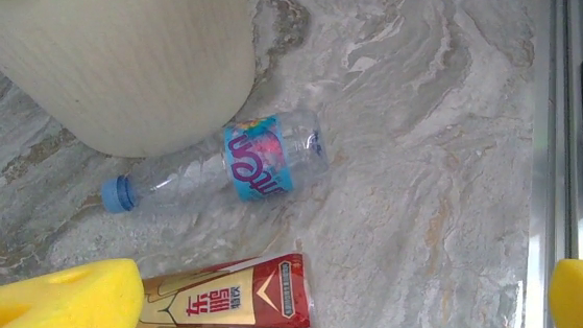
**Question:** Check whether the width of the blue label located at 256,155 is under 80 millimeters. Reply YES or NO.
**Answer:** YES

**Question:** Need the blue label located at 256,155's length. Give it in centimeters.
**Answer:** 6.8 centimeters

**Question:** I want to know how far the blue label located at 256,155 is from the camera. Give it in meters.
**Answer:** 0.342 meters

